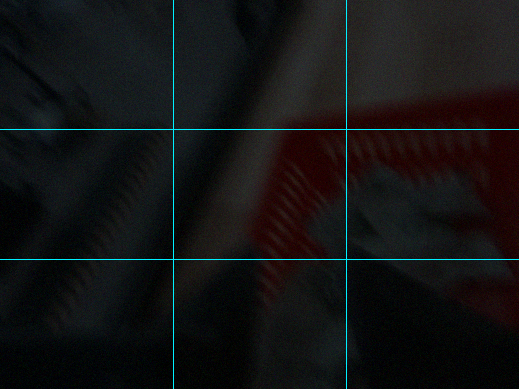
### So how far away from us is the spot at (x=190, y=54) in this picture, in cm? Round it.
about 260 cm

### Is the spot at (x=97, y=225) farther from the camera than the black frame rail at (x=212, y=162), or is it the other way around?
the spot at (x=97, y=225)

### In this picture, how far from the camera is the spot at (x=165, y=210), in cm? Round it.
about 26 cm

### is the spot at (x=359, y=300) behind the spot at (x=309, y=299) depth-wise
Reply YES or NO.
NO

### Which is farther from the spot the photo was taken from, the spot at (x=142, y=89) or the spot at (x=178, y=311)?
the spot at (x=142, y=89)

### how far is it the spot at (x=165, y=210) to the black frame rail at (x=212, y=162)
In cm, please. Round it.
about 5 cm

